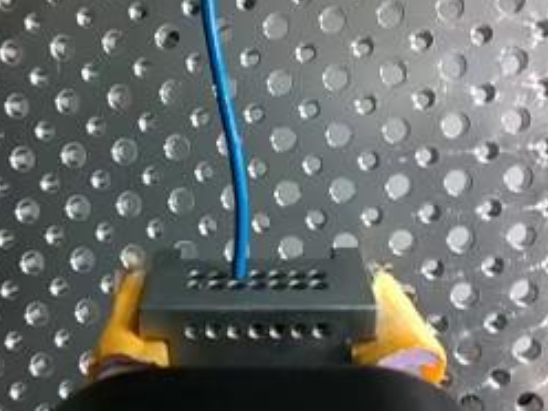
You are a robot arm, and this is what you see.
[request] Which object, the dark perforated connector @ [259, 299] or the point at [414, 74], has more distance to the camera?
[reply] The point at [414, 74].
